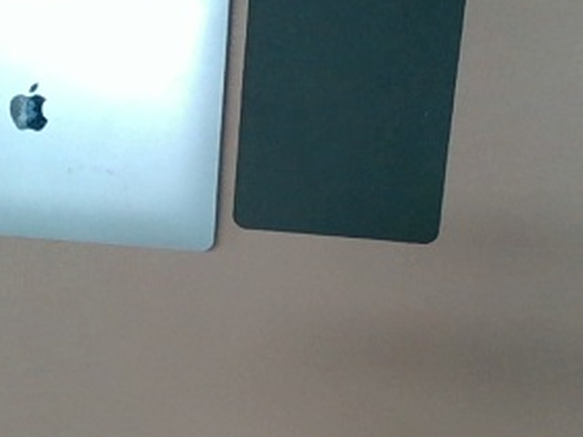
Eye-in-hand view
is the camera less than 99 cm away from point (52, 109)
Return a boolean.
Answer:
true
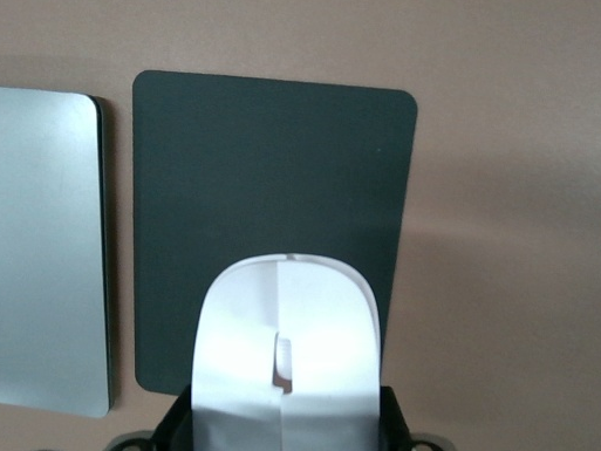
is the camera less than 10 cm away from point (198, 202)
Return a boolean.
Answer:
false
